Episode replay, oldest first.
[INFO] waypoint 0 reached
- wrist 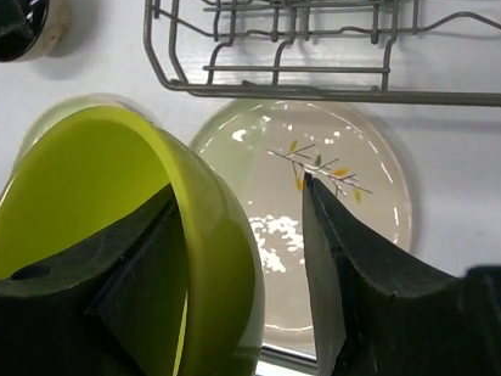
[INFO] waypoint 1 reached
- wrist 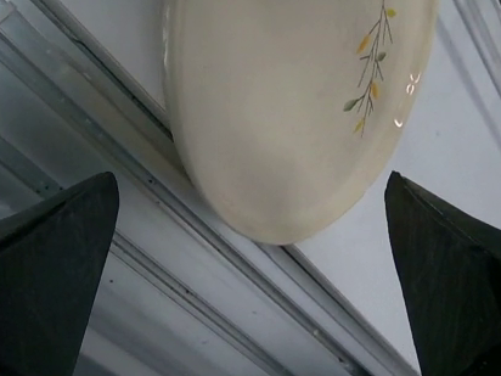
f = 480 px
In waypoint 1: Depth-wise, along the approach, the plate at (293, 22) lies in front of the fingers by 4 in.
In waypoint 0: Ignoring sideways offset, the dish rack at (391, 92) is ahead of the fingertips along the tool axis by 5 in.
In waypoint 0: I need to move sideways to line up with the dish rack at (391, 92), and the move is 3 in to the right.
